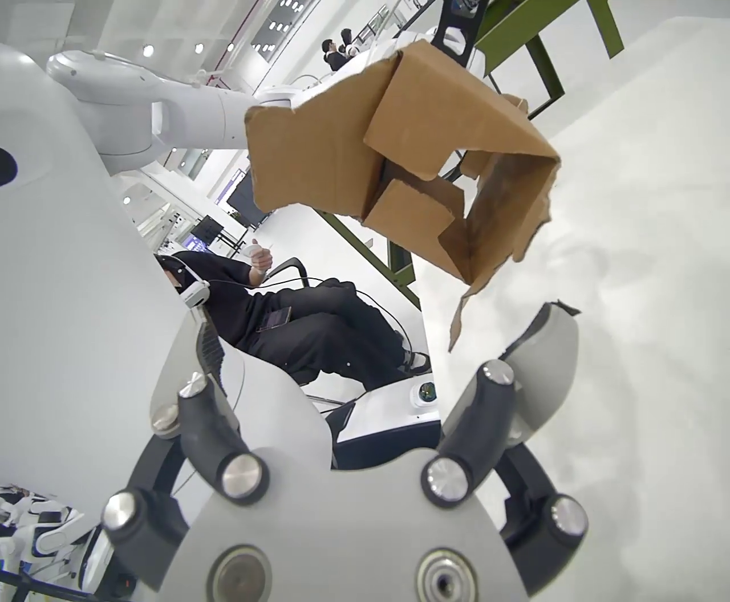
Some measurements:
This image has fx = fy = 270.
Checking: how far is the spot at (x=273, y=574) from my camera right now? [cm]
roughly 4.5 cm
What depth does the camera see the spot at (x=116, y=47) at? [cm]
roughly 371.0 cm
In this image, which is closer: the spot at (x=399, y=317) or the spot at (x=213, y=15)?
the spot at (x=399, y=317)
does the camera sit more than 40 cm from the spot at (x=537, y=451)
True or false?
false
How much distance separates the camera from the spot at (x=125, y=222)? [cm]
roughly 25.6 cm
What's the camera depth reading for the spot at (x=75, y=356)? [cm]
roughly 19.2 cm
